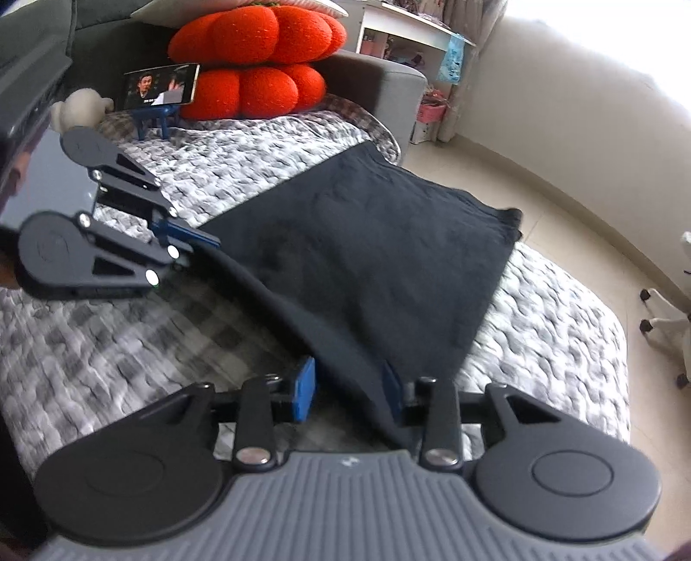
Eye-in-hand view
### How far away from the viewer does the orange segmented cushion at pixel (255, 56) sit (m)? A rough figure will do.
I'd estimate 0.48 m.

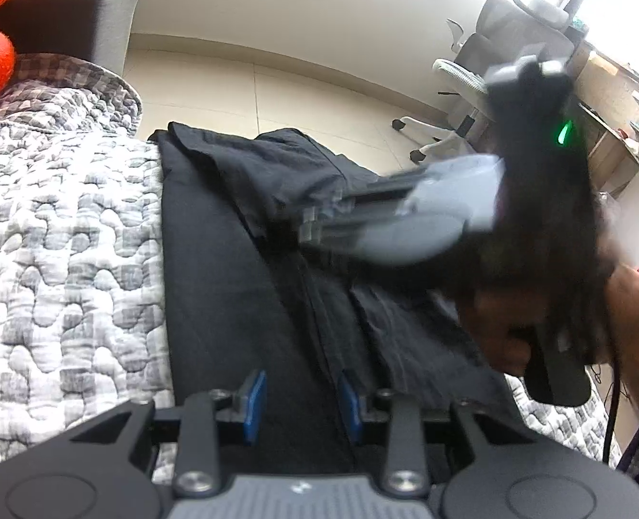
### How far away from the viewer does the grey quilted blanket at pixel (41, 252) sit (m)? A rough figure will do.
I'd estimate 0.17 m.

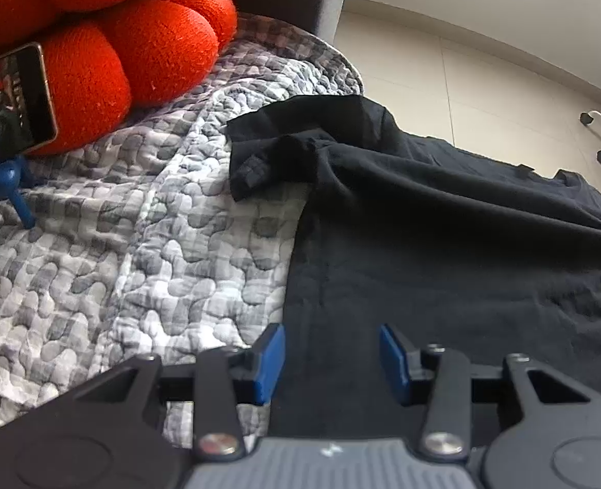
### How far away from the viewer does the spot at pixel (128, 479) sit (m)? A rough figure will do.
I'd estimate 0.05 m.

